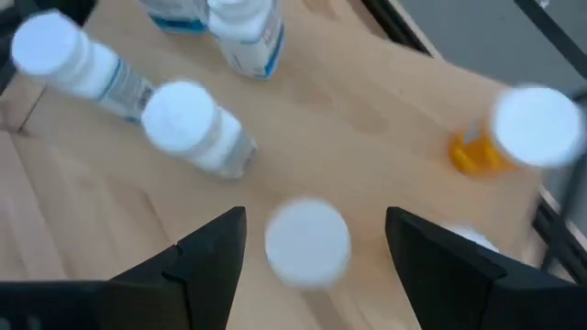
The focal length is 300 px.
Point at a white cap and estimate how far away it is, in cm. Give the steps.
Position in the image: (306, 232)
Opposite edges: (308, 198), (308, 288)
Apparent span = 288 - 198 = 90 px
Actual span ~ 4.5 cm
Depth = focal length * actual span / apparent span = 300 * 4.5 / 90 = 15.0 cm
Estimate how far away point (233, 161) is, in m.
0.19
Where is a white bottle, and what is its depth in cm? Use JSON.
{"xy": [58, 55], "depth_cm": 16.7}
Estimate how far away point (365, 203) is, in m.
0.22
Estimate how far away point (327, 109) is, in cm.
23.7
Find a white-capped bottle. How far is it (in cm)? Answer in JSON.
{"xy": [245, 21], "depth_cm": 18.1}
